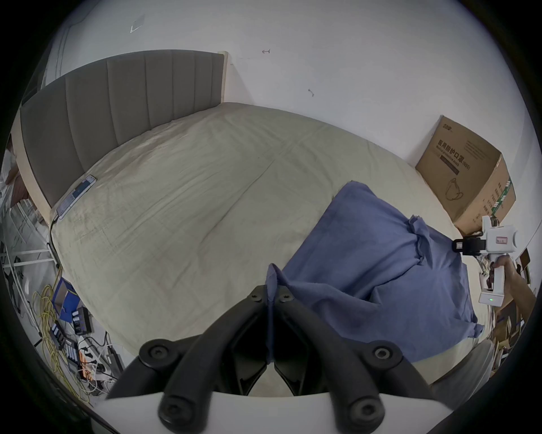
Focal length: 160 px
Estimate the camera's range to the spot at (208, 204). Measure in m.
Approx. 0.257 meters
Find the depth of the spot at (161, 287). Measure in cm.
Approx. 15.5 centimeters
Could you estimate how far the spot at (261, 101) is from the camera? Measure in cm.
Approx. 89.5 centimeters
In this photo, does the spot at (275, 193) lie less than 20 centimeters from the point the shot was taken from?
No
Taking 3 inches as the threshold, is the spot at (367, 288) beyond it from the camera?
Yes
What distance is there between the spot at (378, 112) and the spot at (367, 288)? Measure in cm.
Approx. 108.4 centimeters
